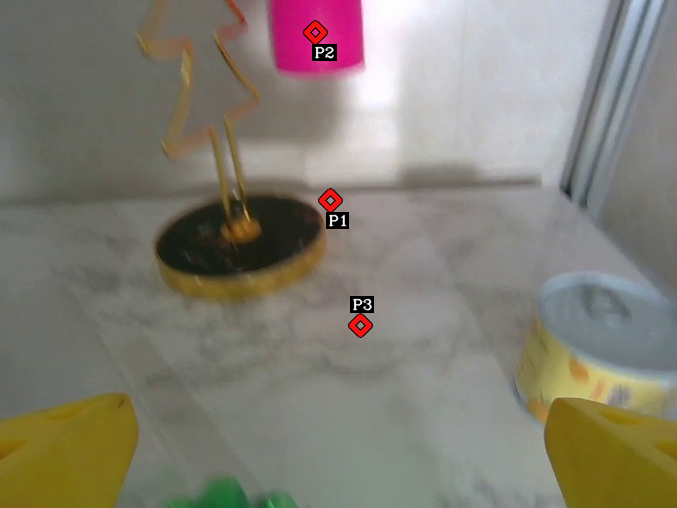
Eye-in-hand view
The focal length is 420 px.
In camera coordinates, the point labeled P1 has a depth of 18 inches.
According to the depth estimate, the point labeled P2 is 13 inches from the camera.
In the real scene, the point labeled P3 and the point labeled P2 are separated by 9 inches, point to point.
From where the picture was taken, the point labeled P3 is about 12 inches away.
